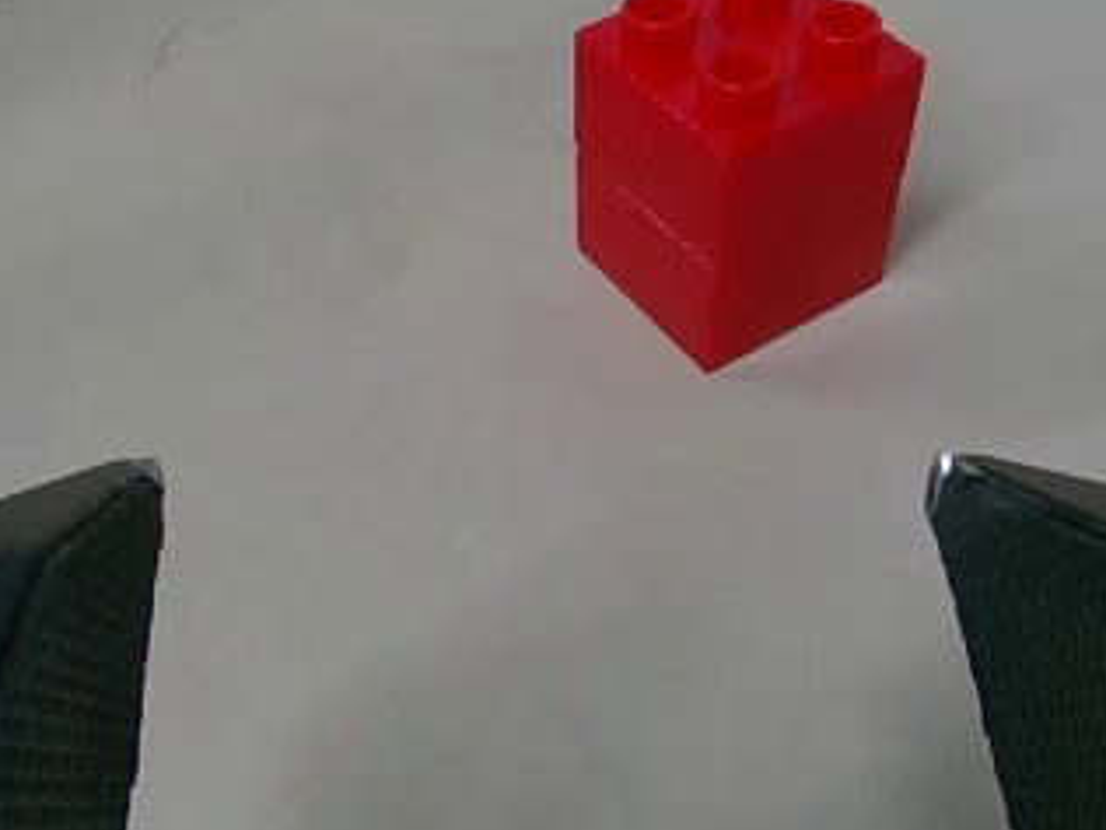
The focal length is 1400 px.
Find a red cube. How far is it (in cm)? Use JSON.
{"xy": [740, 92], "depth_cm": 16.0}
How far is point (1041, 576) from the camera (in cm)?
8.7
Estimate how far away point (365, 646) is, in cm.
15.6
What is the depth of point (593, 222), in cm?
19.3
